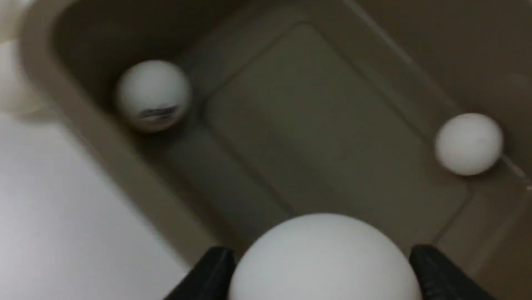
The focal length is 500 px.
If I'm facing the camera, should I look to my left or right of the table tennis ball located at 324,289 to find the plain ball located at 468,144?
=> left
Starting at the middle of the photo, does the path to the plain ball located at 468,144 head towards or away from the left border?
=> away from
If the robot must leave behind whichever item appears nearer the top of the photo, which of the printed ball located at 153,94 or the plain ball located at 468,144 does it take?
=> the plain ball
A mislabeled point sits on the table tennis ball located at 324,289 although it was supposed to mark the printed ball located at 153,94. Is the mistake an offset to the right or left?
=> right
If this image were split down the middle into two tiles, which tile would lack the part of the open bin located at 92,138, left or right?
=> right
